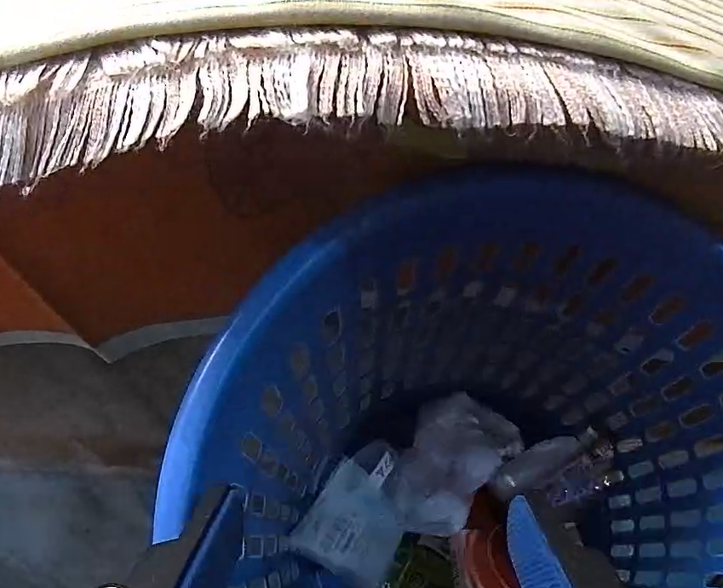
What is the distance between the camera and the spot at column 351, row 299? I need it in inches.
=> ~7.4 inches.
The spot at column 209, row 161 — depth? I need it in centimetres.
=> ~12.7 centimetres.
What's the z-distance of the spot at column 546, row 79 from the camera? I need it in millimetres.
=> ~123 millimetres.
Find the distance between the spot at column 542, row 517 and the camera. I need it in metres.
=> ~0.095 metres.
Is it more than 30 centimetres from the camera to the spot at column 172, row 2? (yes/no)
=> No.
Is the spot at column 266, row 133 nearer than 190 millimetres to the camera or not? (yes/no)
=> Yes.
